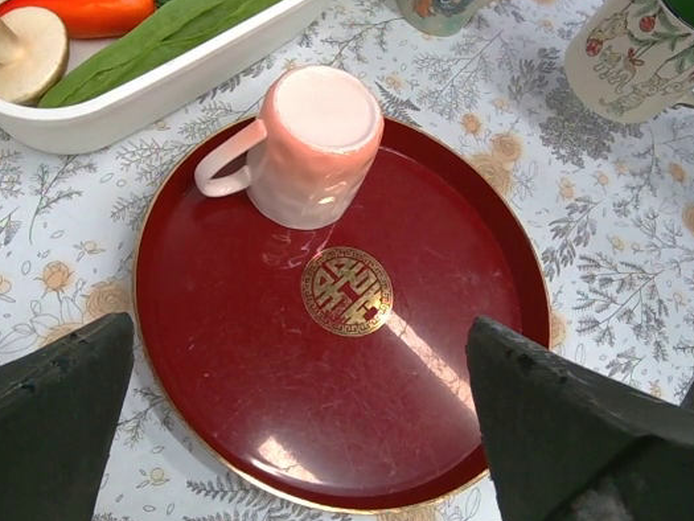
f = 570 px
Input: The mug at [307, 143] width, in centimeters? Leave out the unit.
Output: 11.5
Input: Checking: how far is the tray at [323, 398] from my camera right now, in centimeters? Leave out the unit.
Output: 38.0
